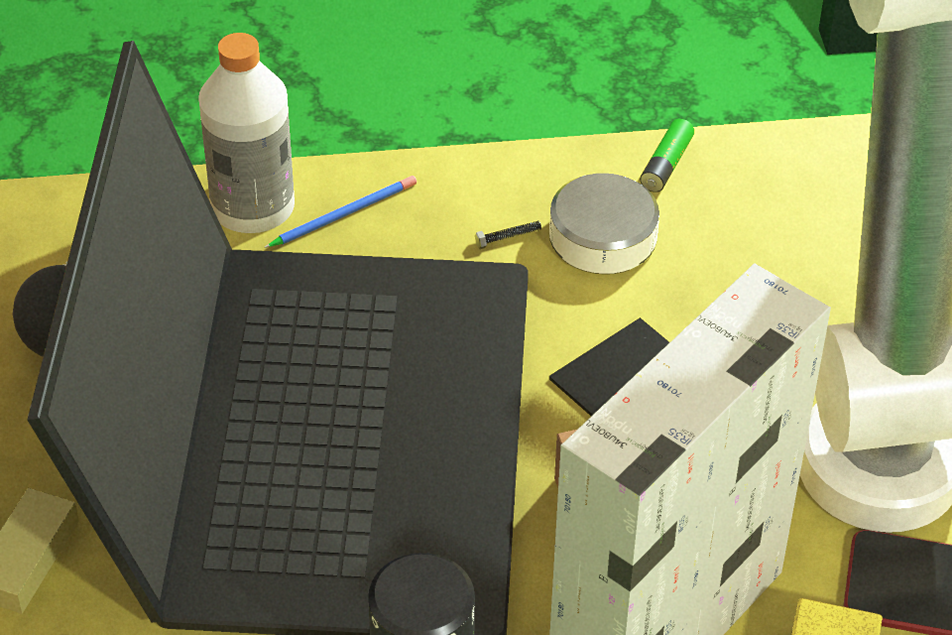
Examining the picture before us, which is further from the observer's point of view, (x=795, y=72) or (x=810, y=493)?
(x=795, y=72)

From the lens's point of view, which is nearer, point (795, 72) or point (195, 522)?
point (195, 522)

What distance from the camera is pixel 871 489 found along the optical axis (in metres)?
1.547

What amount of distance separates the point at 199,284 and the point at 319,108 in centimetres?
119.8

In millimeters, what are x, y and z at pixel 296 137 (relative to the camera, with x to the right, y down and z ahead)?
(-225, -225, 2787)

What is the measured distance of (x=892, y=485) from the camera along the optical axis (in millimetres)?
1549

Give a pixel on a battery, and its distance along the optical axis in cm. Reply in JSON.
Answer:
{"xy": [667, 155], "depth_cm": 179.5}

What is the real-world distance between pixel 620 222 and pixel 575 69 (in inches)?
46.57

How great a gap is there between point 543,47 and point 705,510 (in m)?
1.633

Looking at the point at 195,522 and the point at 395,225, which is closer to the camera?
the point at 195,522

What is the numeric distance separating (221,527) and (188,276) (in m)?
0.197

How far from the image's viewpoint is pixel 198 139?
2.783 meters

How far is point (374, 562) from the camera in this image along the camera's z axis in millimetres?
1529

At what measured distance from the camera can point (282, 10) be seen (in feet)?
9.690

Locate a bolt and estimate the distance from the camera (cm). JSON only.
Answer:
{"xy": [506, 233], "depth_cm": 175.0}

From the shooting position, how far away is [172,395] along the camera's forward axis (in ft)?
5.136

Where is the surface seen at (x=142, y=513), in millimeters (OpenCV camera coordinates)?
(-222, 131, 1484)

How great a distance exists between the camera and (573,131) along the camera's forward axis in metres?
2.799

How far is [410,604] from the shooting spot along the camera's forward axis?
1.372 meters
